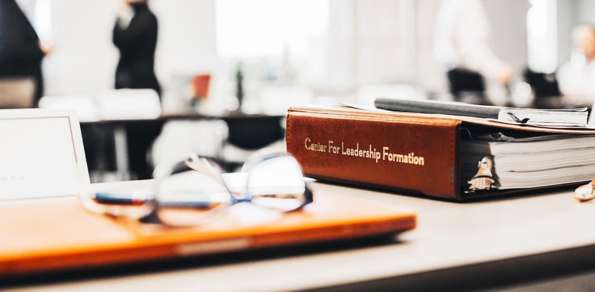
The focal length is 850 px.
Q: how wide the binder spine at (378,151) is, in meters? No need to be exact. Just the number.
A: 0.08
